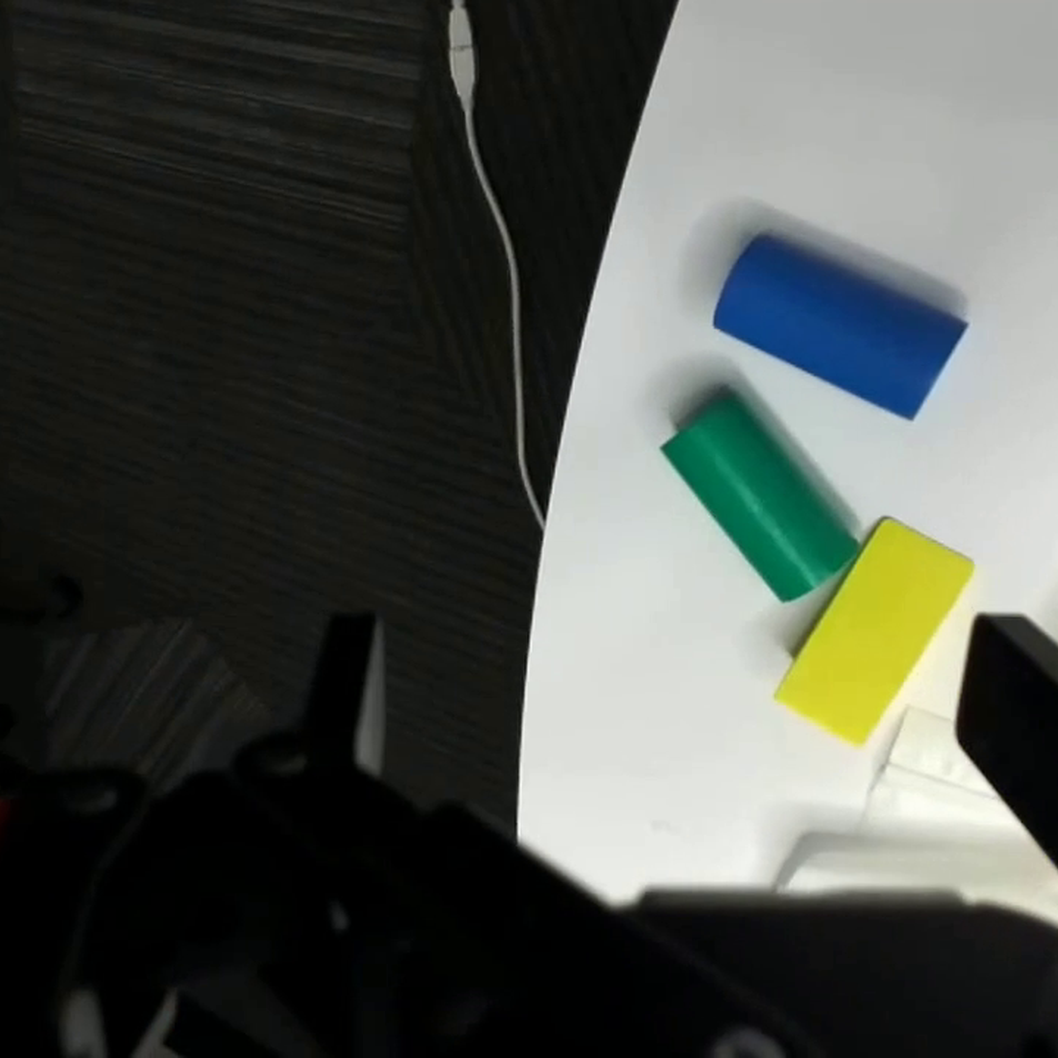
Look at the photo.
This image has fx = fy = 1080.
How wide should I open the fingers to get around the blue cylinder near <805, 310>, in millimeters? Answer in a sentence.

The breadth of the blue cylinder near <805, 310> is about 29 mm.

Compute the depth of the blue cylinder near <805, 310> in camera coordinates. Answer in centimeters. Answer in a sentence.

The depth of the blue cylinder near <805, 310> is 29.0 cm.

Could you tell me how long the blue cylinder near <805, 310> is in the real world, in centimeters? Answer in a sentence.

Judging from the image, the blue cylinder near <805, 310> is about 6.0 cm long.

